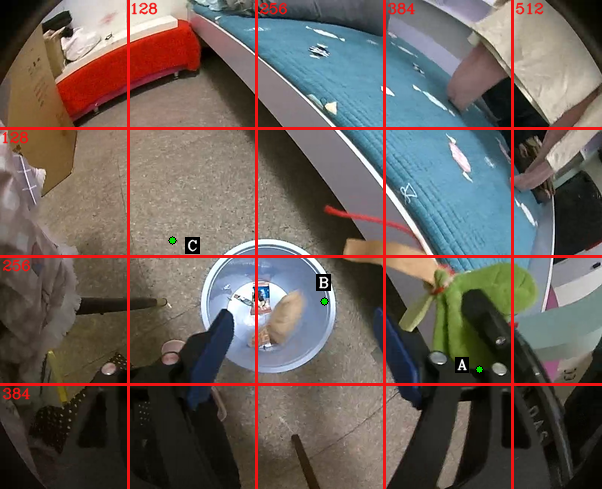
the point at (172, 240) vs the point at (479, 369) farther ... the point at (172, 240)
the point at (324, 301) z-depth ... 0.452 m
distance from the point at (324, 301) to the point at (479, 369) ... 0.394 m
